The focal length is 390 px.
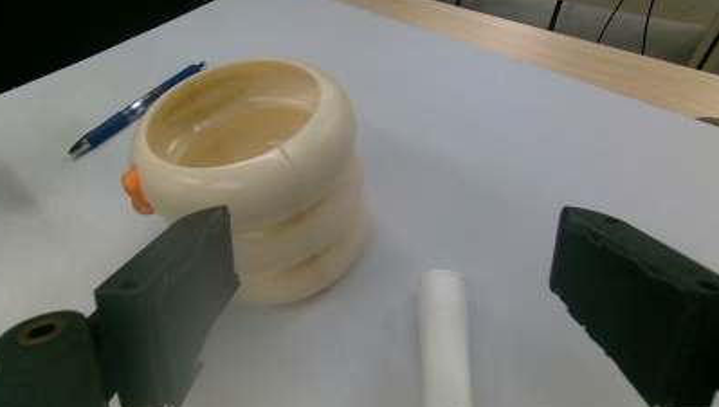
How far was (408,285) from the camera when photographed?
0.703 feet

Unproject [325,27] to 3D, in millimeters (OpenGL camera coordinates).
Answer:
(-37, 191, -422)

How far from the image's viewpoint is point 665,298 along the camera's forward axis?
0.216ft

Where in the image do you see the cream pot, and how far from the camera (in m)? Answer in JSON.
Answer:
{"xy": [253, 177], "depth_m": 0.145}

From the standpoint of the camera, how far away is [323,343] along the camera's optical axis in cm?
19.8

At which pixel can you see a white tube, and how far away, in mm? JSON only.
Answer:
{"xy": [444, 343], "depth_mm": 171}

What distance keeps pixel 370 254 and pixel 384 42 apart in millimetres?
248

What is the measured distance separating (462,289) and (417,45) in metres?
0.270

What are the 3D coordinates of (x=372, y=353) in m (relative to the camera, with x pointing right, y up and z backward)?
(0.006, -0.074, -0.192)

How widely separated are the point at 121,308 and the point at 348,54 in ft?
1.171

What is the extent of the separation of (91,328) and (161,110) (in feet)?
0.475

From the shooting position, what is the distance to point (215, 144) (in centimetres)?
21.8

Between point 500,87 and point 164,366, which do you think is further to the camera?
point 500,87

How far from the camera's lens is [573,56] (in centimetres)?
37.4

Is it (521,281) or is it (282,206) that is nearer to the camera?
(282,206)

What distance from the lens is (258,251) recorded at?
0.561 feet

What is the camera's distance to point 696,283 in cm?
6.4

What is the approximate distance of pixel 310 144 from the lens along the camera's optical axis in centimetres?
15.3
